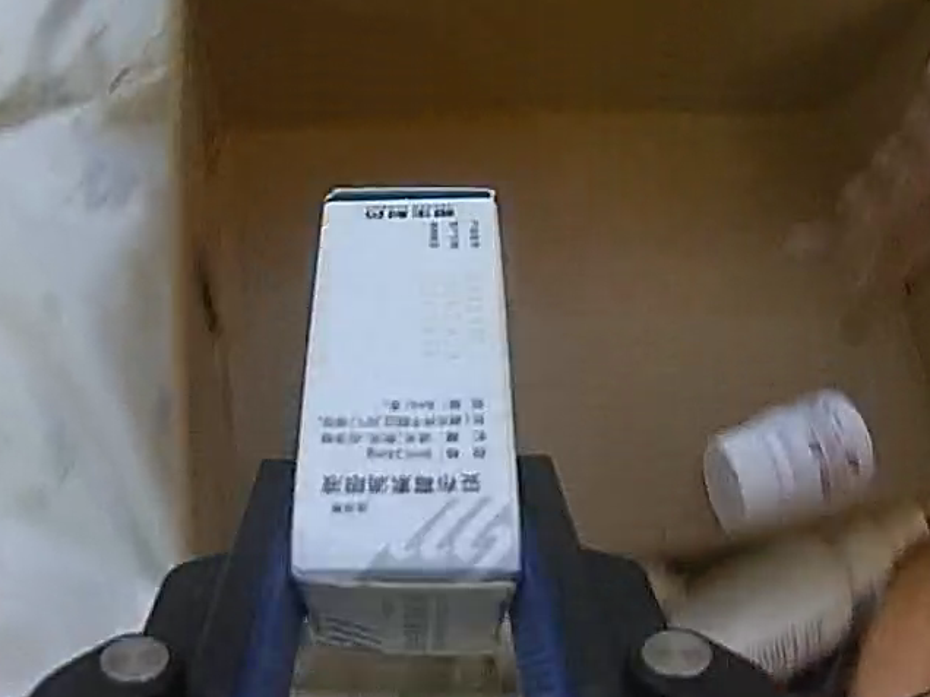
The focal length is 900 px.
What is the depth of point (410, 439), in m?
0.11
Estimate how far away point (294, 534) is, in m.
0.10
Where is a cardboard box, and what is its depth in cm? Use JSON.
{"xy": [402, 469], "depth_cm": 10.7}
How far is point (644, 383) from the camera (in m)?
0.30
